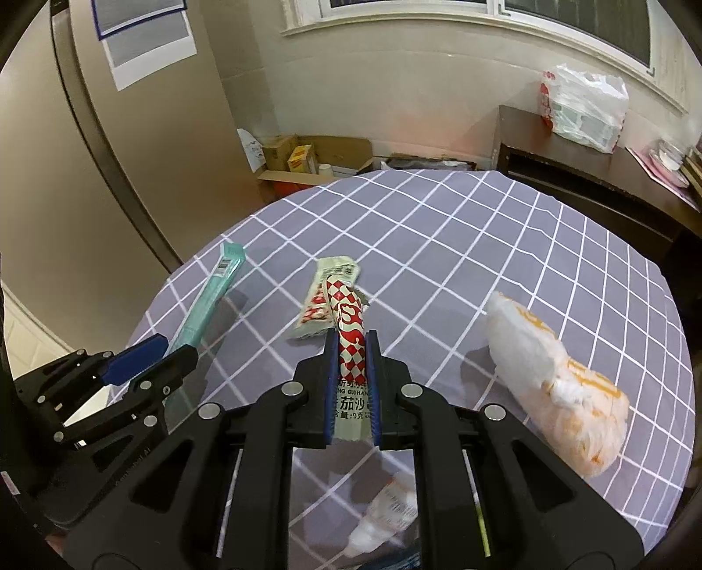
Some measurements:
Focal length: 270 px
Let me know whether the point at (379, 157) is farther from the camera than 140 cm. (yes/no) Answer: No
Checking: how far is the point at (262, 364) from the point at (380, 406)? Measure in cm. Leave out the unit. Answer: 12
If I drew a straight line from the point at (209, 252) to the point at (313, 62), how long would it be? Measure in cm. Leave out the unit. Answer: 104
Compare the point at (313, 62) with the point at (500, 261): which one is closer to the camera? Answer: point at (500, 261)
